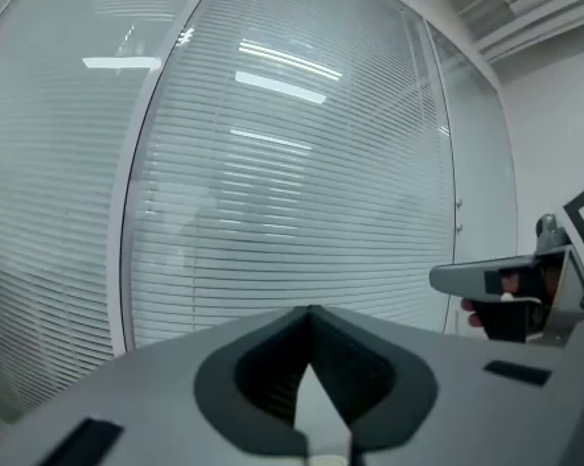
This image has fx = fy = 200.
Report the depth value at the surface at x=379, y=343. About 66 mm.
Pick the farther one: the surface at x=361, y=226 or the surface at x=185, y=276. The surface at x=361, y=226.
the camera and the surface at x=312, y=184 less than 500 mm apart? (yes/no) Yes.
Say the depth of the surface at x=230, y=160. About 364 mm.
